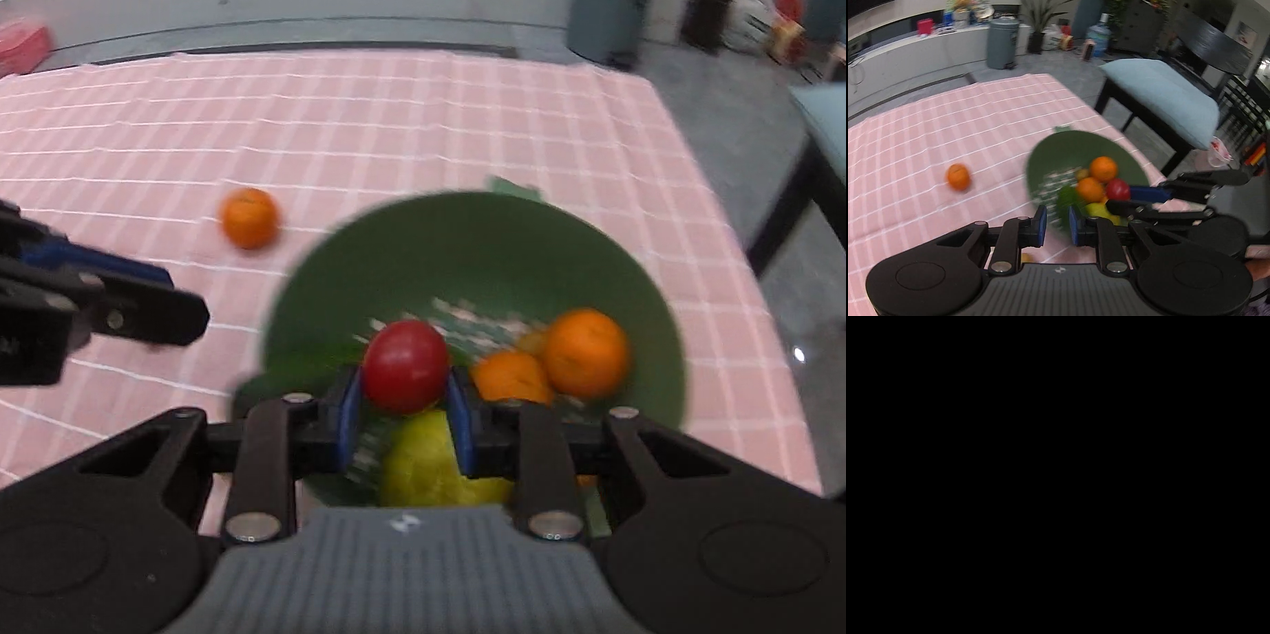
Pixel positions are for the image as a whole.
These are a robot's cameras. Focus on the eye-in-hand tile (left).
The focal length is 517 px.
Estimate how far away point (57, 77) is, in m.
0.601
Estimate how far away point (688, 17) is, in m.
1.562
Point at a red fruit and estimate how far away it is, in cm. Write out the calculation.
Position in the image: (407, 364)
Edge pixels: (394, 412), (417, 320)
Size in pixels = sqrt((417 - 394)**2 + (412 - 320)**2) = 95 px
Physical size ~ 2.8 cm
Depth = focal length * physical size / size in pixels = 517 * 2.8 / 95 = 15.2 cm
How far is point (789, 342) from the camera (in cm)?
77.4
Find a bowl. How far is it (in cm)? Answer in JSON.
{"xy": [481, 248], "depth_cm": 30.4}
